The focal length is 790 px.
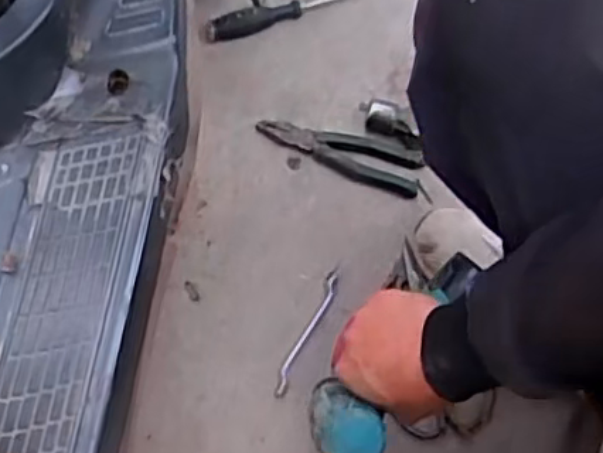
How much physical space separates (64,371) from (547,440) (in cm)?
49.7

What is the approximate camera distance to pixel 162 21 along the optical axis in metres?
0.544

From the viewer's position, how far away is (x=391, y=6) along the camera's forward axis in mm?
944

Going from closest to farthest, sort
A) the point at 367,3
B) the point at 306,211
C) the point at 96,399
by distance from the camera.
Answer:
the point at 96,399
the point at 306,211
the point at 367,3

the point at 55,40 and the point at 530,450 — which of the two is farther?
the point at 530,450

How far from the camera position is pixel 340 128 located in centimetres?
87.9

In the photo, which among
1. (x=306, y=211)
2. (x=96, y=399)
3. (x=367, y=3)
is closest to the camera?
(x=96, y=399)

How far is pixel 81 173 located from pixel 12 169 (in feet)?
0.154

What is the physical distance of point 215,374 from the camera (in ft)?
2.586

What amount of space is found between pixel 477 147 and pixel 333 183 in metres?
0.373

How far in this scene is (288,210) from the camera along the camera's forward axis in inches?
33.68

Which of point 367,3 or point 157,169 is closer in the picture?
point 157,169

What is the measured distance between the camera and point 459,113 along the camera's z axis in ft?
1.604

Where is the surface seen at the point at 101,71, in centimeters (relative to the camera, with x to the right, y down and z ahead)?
(-13.6, -10.5, 53.5)

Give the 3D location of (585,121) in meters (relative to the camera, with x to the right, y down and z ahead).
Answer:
(0.167, -0.062, 0.471)

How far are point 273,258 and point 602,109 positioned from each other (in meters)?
0.436

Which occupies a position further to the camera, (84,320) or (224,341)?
(224,341)

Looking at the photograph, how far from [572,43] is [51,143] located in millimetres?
332

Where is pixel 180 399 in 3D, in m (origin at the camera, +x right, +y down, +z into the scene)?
(-0.119, 0.170, 0.777)

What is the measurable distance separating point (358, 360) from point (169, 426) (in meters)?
0.281

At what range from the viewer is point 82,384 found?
1.575 feet

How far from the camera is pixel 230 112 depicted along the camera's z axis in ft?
2.881

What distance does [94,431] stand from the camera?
1.553 feet
